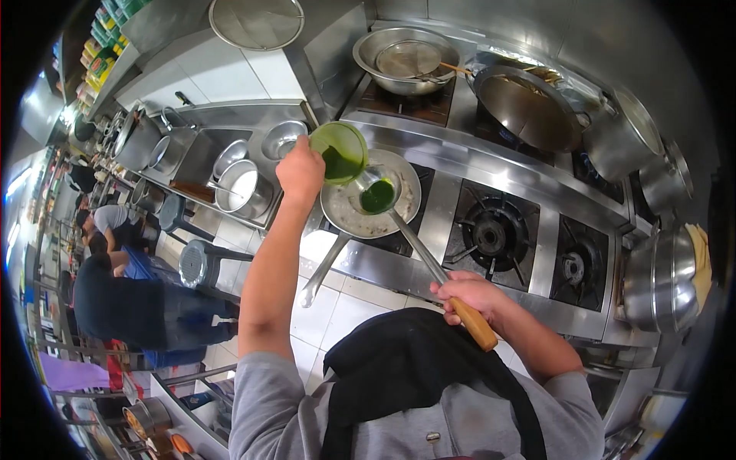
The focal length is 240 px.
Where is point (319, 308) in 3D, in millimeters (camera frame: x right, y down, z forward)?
(-322, 540, 1506)

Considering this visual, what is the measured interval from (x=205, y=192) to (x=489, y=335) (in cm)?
156.1

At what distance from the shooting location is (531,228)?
65.7cm

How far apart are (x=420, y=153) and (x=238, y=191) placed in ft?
2.272

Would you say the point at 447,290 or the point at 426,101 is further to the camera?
the point at 426,101

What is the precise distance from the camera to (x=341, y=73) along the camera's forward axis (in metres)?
0.674

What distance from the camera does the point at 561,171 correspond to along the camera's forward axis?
0.594 m

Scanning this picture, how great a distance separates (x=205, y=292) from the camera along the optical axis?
3.753 ft

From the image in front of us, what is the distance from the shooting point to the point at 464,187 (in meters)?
0.727

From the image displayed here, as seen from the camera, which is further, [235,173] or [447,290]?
[235,173]

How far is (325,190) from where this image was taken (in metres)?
0.700

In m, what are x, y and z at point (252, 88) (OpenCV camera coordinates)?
(-0.456, -0.554, 0.731)

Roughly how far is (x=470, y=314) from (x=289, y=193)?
371 mm

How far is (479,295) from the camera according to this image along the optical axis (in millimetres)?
313

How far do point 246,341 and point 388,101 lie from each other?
825 millimetres

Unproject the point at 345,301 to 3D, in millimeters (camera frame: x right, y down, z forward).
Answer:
(-142, 474, 1478)

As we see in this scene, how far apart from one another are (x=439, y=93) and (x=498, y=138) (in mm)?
261

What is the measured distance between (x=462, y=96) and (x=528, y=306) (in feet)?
2.564

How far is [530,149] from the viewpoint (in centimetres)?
67.3

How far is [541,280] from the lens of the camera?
0.594 meters
